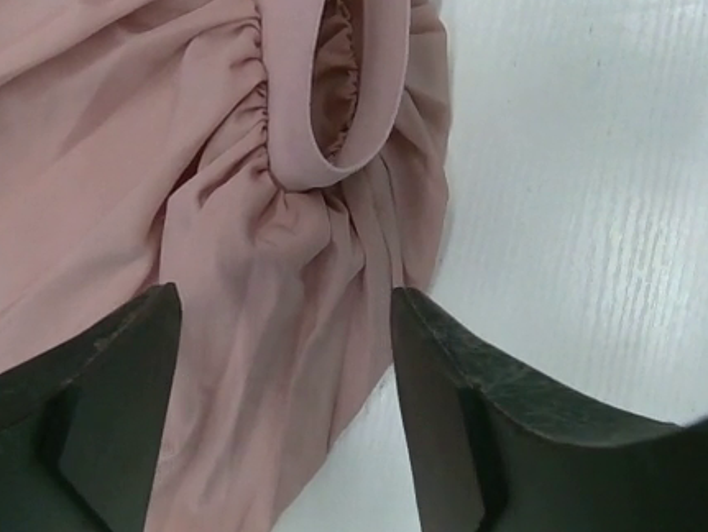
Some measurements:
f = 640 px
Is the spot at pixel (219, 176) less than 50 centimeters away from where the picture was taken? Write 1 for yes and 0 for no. 1
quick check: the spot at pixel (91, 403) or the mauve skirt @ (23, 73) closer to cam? The spot at pixel (91, 403).
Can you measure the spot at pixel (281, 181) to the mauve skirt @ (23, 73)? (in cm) 9.6 centimeters.
